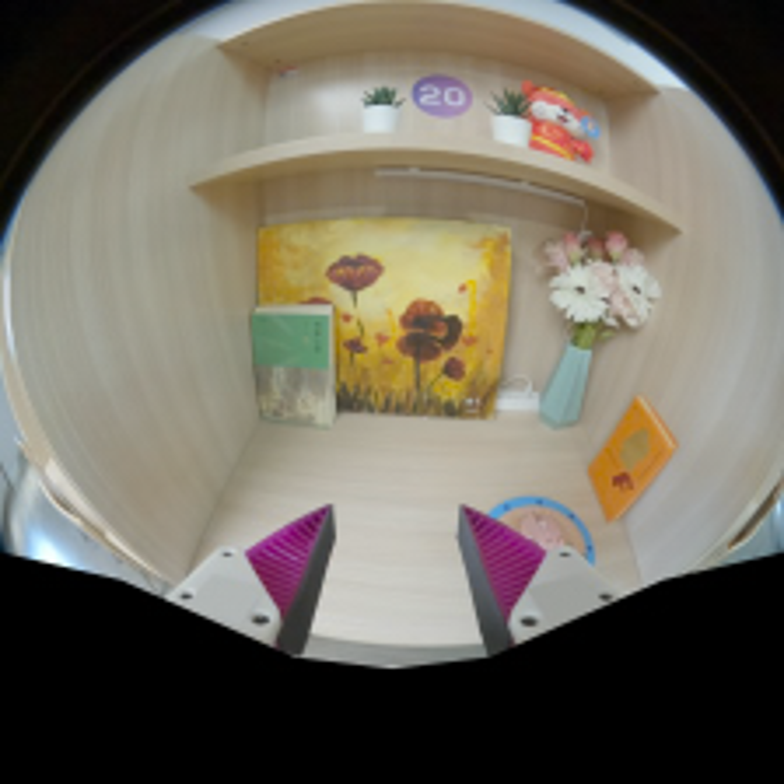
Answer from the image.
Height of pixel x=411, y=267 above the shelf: 30 centimetres
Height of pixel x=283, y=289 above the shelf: 26 centimetres
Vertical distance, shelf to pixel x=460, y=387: 8 centimetres
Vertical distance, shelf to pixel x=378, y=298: 24 centimetres
